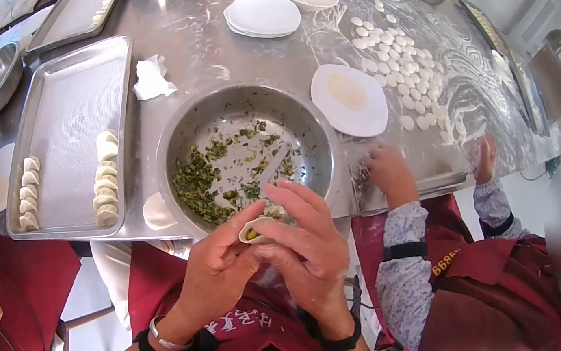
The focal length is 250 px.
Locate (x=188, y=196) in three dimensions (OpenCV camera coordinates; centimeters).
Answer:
(-14.6, 3.3, 37.6)

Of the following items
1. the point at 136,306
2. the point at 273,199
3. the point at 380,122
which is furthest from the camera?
the point at 380,122

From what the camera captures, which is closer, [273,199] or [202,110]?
[273,199]

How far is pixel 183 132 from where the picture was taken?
0.397 meters

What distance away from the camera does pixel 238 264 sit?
0.771 ft

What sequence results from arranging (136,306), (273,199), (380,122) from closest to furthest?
(273,199), (136,306), (380,122)

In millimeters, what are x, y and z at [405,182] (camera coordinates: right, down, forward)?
(216, 12, 388)

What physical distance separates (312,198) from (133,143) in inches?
16.38

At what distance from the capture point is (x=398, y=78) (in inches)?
23.77

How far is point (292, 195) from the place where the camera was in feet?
0.794

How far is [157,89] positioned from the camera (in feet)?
1.431

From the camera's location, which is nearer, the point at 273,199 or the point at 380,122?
the point at 273,199

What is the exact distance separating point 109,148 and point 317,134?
1.317 feet

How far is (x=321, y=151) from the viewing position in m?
0.429

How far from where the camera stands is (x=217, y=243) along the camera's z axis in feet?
0.743

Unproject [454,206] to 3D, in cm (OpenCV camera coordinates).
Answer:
(55.9, 9.7, 64.5)

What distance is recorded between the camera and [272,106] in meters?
0.454

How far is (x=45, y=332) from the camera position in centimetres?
34.9

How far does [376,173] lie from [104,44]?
2.277 ft

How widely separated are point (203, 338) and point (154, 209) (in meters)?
0.248

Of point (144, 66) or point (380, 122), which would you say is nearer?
point (144, 66)

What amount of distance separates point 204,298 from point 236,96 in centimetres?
35.4

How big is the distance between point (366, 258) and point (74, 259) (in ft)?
2.960
